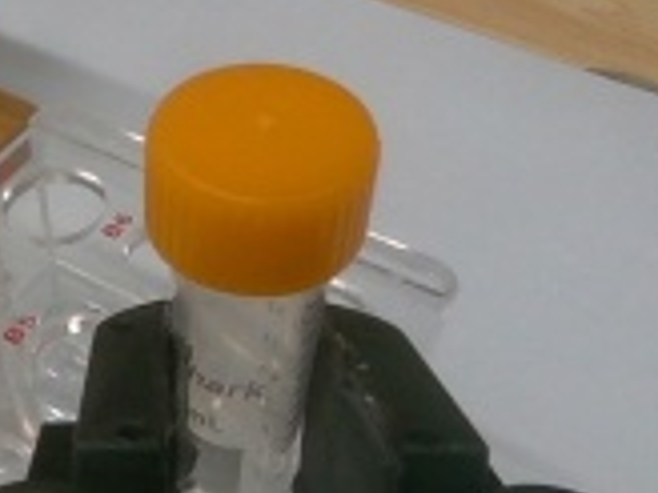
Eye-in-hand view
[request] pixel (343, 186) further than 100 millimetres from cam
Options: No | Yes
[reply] No
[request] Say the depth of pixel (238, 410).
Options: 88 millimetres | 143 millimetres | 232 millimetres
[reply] 88 millimetres
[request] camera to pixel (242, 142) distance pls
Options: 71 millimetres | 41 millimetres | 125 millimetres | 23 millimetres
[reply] 71 millimetres
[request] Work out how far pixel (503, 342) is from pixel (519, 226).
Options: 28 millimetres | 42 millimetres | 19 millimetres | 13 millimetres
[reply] 42 millimetres
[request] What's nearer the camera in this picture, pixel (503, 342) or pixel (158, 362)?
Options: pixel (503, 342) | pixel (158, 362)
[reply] pixel (158, 362)
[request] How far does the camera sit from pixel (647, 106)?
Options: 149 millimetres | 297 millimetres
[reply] 297 millimetres
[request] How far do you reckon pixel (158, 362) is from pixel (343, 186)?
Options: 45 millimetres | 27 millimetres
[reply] 27 millimetres
